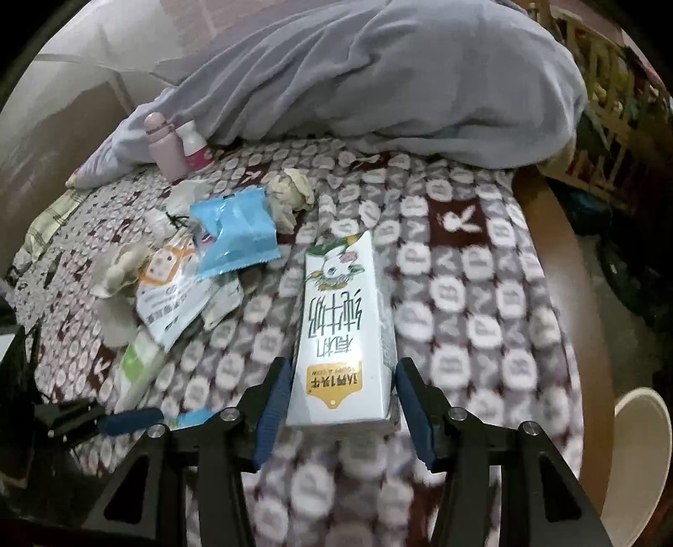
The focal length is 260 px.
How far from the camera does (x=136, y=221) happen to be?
0.36 meters

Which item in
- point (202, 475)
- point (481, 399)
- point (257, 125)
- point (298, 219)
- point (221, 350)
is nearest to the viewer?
point (202, 475)

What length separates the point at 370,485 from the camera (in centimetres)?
10.5

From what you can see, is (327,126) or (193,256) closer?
(193,256)

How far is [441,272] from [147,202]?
537 mm

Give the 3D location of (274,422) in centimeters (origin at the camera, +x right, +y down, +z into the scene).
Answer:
(-2.3, 4.4, 8.3)

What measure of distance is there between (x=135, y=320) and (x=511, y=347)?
0.34 meters

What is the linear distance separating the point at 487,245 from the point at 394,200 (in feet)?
0.30

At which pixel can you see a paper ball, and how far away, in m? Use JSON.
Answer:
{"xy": [289, 196], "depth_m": 0.226}

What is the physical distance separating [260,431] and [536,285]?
18.8 cm

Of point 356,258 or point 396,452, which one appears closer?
point 396,452

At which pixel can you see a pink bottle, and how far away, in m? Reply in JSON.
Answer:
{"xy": [165, 147], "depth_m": 0.363}

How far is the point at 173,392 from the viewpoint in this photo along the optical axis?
172 millimetres

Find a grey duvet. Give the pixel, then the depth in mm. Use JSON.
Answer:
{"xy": [377, 80], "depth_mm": 178}

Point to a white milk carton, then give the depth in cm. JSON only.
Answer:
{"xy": [343, 336], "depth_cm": 11.7}

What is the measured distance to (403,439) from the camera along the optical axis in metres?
0.12

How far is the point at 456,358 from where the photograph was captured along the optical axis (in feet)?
0.46

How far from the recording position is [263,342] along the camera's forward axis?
0.18 m

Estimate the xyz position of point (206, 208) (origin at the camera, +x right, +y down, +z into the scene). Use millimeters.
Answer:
(-143, -97, 243)

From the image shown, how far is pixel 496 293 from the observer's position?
157 mm

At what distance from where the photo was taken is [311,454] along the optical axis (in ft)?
0.40
